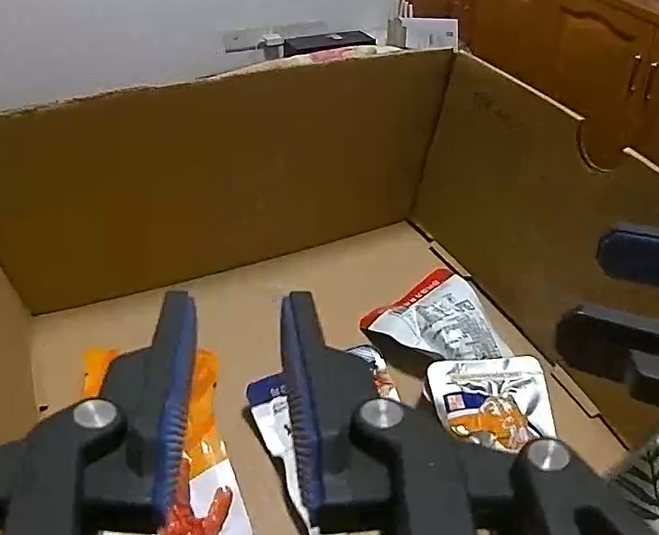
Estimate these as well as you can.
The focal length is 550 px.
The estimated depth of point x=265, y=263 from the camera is 0.340 metres.
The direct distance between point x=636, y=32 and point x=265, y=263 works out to 1.357 metres.
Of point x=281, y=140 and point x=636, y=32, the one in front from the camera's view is point x=281, y=140.
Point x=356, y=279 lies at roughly 0.336 metres from the camera.
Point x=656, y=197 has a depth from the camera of 0.220 metres.
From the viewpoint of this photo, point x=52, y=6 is 1.475 metres away.
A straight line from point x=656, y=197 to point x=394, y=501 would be 0.213 metres long.
